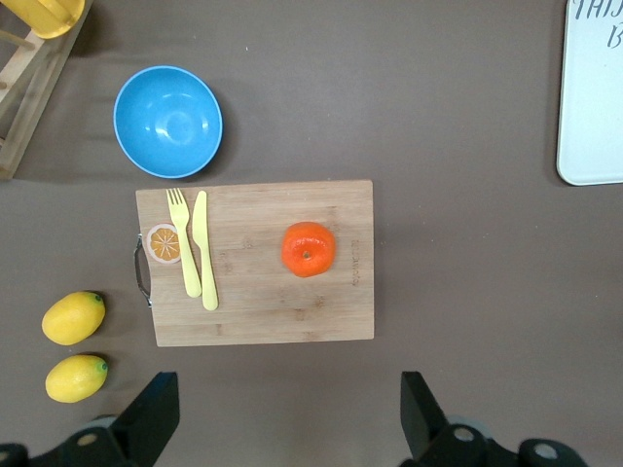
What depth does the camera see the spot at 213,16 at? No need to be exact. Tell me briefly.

49 cm or so.

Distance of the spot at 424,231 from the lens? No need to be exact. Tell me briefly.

Maybe 55 cm.

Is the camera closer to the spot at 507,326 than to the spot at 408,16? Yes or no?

no

